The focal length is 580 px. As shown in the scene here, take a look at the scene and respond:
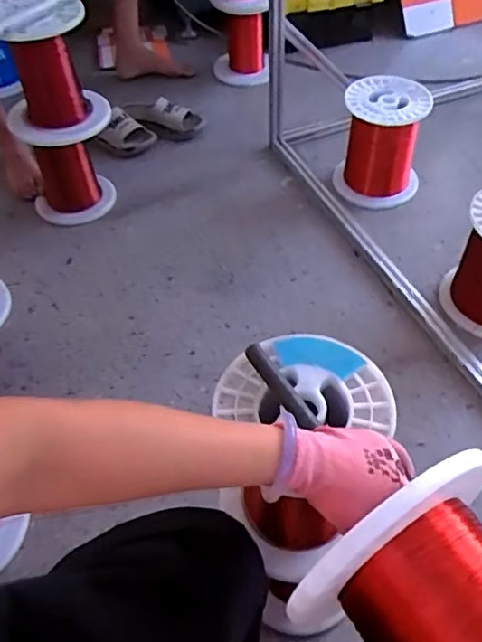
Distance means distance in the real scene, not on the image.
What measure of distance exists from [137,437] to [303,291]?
2.882 feet

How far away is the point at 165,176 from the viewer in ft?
4.821

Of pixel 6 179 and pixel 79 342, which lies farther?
pixel 6 179

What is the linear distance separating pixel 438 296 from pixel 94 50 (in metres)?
1.537

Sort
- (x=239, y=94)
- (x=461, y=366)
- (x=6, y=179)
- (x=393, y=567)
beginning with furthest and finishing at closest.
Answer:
(x=239, y=94) → (x=6, y=179) → (x=461, y=366) → (x=393, y=567)

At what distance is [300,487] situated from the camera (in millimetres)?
442

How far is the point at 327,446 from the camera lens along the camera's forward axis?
464 millimetres

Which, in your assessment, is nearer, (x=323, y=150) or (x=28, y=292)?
(x=28, y=292)

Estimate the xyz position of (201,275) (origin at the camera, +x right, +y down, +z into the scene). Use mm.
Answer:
(-86, -100, 1268)

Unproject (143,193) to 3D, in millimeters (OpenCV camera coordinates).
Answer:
(-247, -323, 1477)

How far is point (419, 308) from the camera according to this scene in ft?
3.795

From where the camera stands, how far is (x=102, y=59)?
6.813ft

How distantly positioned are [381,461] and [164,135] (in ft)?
4.334

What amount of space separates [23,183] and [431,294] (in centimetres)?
101.8

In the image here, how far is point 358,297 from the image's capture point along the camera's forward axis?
1.204 meters

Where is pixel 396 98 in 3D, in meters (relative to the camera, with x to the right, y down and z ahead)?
(0.353, -0.505, 1.279)

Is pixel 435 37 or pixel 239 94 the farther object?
pixel 435 37

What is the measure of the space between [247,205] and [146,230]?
0.820ft

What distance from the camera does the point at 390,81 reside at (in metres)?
1.323

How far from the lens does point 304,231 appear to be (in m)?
1.326

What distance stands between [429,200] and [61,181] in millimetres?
937

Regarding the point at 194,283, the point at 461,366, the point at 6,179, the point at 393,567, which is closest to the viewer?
the point at 393,567

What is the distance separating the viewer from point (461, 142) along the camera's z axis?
5.747ft
